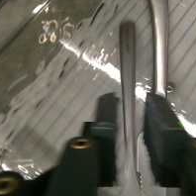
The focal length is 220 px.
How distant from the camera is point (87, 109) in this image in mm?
168

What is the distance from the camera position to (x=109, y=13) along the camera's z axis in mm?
183

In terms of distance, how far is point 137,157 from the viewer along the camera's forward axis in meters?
0.150

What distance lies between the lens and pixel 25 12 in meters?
0.122

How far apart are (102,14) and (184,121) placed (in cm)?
11.1

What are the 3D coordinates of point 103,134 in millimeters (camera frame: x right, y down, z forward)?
(2, 12, 73)

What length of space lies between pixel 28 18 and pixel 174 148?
105 mm

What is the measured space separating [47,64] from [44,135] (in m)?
0.056

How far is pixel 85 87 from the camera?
0.564ft

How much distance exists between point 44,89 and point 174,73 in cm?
10.4

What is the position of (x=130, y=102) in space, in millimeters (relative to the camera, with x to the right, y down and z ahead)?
(24, 3, 161)

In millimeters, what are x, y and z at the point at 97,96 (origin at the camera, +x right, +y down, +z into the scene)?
(0, -1, 169)

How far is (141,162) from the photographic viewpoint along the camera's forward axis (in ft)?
0.486

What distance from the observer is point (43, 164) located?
0.534ft

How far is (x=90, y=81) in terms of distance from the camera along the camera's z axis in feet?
0.566

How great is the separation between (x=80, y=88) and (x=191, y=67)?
0.298ft

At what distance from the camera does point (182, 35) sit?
17.7 centimetres

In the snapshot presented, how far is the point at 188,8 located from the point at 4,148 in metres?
0.191
